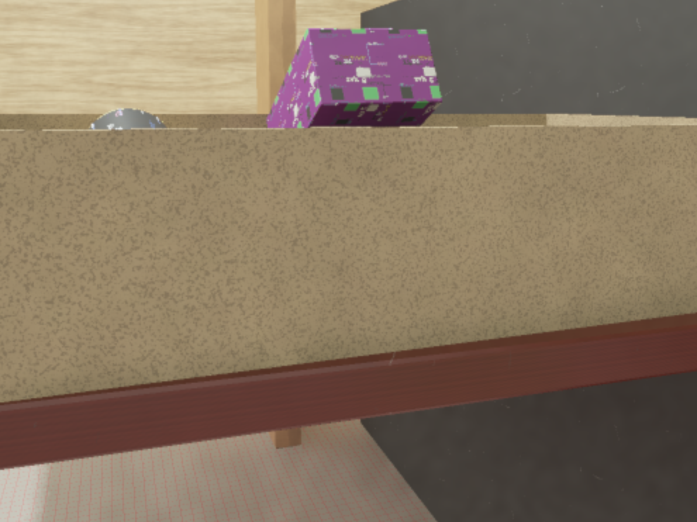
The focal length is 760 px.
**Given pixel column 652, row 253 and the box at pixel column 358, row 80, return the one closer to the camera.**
pixel column 652, row 253

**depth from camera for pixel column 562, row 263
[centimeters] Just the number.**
44.0

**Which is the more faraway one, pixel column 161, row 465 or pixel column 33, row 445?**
pixel column 161, row 465

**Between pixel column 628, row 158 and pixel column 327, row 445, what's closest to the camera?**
pixel column 628, row 158

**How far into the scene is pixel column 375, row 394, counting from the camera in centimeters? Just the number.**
40.0

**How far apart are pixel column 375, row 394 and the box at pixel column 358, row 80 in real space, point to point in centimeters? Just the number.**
26.8

